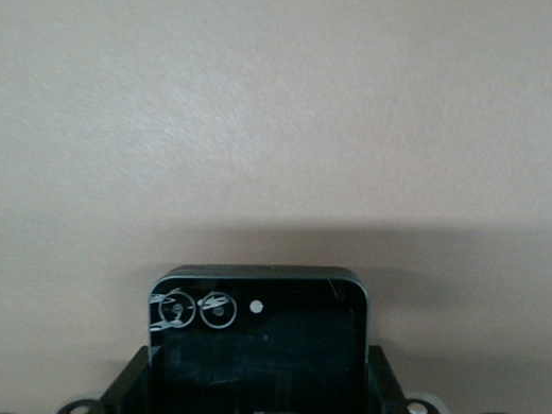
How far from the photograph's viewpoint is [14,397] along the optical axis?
0.552 ft

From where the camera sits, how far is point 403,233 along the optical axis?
158 mm

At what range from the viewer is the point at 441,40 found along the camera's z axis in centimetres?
15.3

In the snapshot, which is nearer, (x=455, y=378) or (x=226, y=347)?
(x=226, y=347)

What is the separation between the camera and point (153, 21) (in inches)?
6.17

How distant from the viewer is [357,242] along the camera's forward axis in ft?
0.52

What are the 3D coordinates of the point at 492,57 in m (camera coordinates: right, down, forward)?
(0.082, -0.057, 0.152)

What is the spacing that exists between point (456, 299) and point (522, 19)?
0.11m

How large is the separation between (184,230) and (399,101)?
0.10 metres

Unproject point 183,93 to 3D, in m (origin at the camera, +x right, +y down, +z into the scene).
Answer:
(-0.035, -0.043, 0.158)

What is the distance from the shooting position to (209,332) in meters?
0.13

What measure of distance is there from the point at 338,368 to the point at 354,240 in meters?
0.05

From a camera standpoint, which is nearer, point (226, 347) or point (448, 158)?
point (226, 347)

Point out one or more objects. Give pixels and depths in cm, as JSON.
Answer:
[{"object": "small black phone", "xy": [257, 355], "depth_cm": 13.2}]

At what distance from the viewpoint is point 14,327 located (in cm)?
16.6

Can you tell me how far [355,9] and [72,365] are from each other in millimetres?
178

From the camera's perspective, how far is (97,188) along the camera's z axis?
6.36 inches
